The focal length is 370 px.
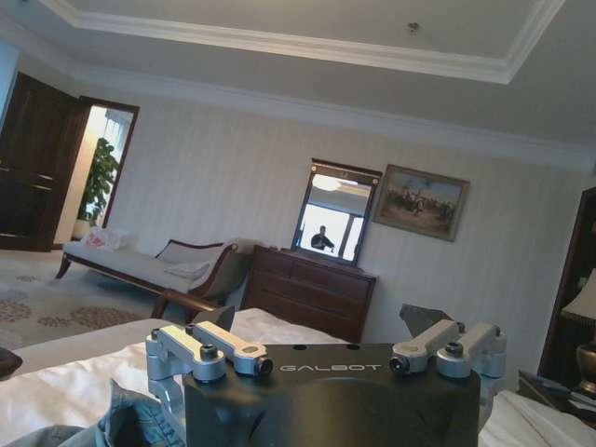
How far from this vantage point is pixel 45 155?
14.650 feet

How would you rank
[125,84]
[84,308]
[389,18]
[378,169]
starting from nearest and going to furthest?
[389,18] < [84,308] < [378,169] < [125,84]

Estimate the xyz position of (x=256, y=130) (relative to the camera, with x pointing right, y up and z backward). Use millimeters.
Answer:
(-487, 1116, -4191)

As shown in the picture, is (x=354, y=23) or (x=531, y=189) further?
(x=531, y=189)

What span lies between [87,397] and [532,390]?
2.244 meters

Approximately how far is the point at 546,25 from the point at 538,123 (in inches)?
52.91

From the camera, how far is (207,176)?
4.291 m

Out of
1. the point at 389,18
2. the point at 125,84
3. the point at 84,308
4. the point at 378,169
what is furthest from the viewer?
the point at 125,84

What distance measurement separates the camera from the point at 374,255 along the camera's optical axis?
3763mm

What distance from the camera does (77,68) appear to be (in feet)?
15.625

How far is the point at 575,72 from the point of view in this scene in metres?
2.356

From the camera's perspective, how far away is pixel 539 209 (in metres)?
3.434

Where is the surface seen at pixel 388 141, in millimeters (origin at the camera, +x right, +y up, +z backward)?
(935, 913, -3826)

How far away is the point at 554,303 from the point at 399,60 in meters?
2.570

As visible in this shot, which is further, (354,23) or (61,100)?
(61,100)

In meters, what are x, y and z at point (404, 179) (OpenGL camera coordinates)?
(1.079, 0.504, -3.754)

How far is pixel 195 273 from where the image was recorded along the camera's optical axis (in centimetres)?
348.4

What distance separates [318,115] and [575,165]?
8.348ft

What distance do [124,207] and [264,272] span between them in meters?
2.179

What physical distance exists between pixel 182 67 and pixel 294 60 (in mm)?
1496

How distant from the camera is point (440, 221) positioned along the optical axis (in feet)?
11.931

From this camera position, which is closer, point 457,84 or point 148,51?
point 457,84

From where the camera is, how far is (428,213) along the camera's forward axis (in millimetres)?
3669
